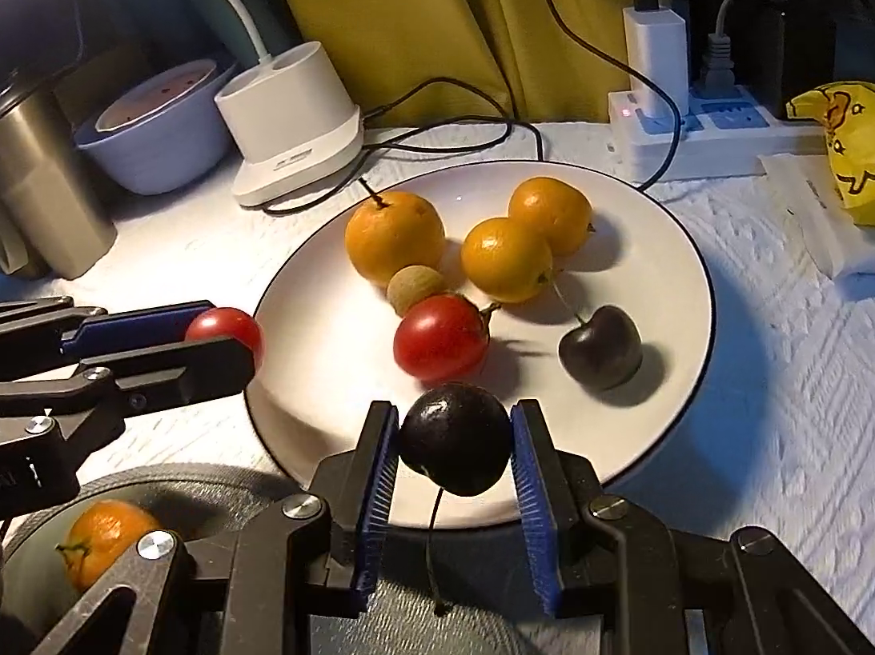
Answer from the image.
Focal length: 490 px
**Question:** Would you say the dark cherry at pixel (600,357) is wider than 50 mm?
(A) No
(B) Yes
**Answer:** A

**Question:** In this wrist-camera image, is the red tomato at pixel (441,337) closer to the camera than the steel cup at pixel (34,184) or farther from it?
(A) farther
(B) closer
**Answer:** B

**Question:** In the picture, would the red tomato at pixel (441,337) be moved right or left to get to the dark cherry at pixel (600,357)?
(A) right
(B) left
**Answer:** A

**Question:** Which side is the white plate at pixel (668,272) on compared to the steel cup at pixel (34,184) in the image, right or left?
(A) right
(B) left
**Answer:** A

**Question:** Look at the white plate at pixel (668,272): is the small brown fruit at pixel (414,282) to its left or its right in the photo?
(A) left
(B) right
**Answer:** A

